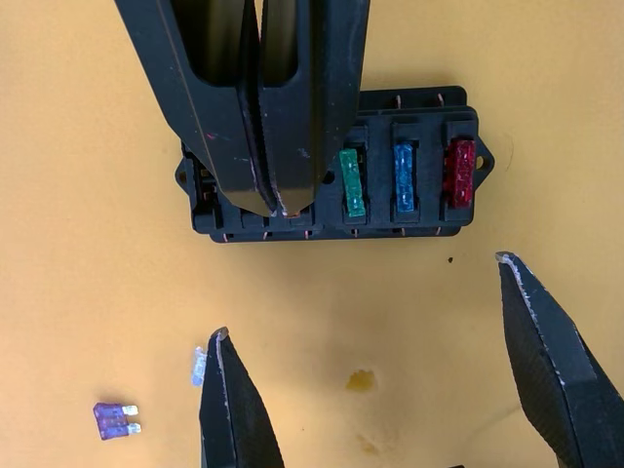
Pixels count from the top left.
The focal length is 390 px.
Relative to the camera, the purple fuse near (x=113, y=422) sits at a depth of 17.8 cm.
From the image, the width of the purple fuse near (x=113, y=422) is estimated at 1.9 cm.
